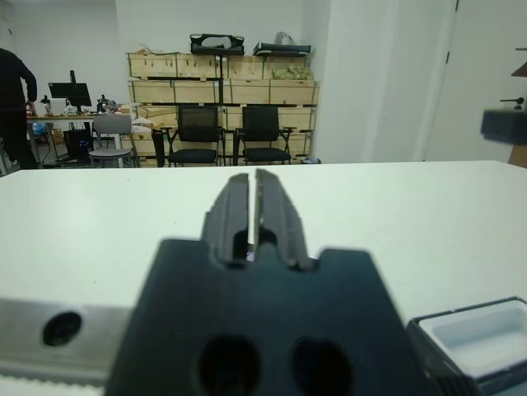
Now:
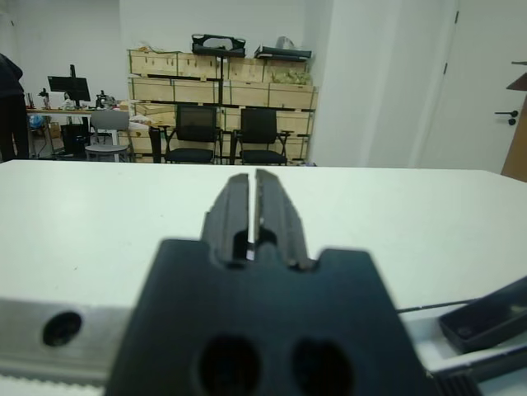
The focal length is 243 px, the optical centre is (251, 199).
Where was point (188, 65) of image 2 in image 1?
[187, 66]
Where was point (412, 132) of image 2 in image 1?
[416, 123]
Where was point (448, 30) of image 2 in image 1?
[449, 18]
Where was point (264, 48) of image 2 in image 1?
[263, 44]
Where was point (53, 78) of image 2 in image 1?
[54, 85]
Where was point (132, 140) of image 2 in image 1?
[135, 143]
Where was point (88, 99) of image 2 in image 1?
[89, 104]
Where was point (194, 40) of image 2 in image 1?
[192, 39]
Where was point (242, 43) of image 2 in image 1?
[241, 40]
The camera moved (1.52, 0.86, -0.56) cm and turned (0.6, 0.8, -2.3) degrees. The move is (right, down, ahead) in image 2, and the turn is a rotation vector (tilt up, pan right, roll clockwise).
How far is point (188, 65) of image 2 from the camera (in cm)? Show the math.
Match in image 1: (187, 66)
Lens distortion: small
Corrected for the turn = (187, 66) rotated by (-0.6, -0.8, 2.3) degrees = (189, 66)
Parallax in x = 189 - 188 = 1 px, too small to triangulate
Depth by eye ≈ 248.3 cm
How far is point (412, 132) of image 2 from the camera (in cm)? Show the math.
Match in image 1: (416, 123)
Lens distortion: small
Corrected for the turn = (416, 123) rotated by (-0.6, -0.8, 2.3) degrees = (413, 133)
Parallax in x = 413 - 412 = 1 px, too small to triangulate
Depth by eye ≈ 270.0 cm
